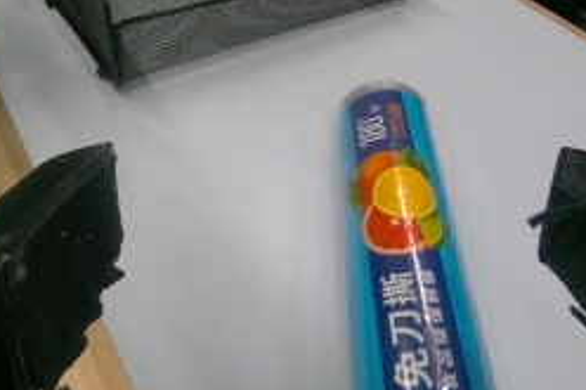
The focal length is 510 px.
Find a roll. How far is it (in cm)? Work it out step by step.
Position in the image: (405, 256)
Edge pixels: (349, 265), (458, 257)
Span in the image = √((458 − 349)² + (265 − 257)²) = 109 px
Physical span ≈ 5.0 cm
Depth = focal length × physical span / span in the image = 510 × 5.0 / 109 = 23.4 cm
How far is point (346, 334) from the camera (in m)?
0.263
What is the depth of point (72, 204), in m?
0.073
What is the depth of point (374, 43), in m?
0.456
